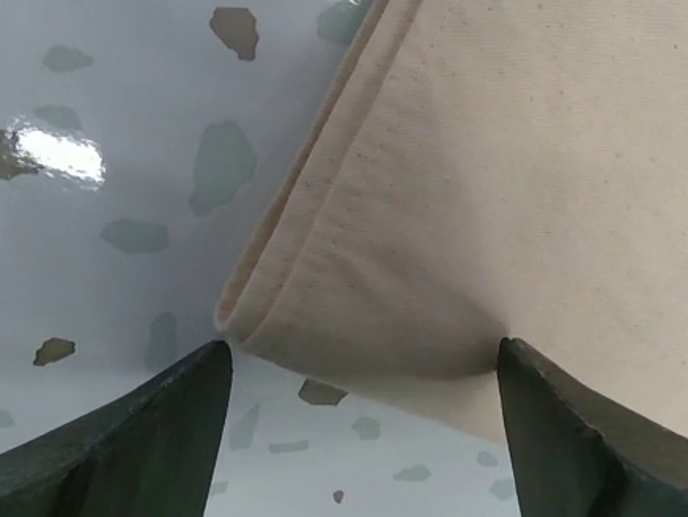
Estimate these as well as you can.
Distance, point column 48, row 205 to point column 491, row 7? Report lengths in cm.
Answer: 10.2
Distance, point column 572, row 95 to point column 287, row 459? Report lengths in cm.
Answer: 12.1
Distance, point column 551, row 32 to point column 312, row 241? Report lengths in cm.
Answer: 7.1
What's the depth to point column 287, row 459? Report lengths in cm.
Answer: 17.2
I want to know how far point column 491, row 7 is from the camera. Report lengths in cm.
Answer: 12.6
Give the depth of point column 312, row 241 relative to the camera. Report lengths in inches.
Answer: 5.7
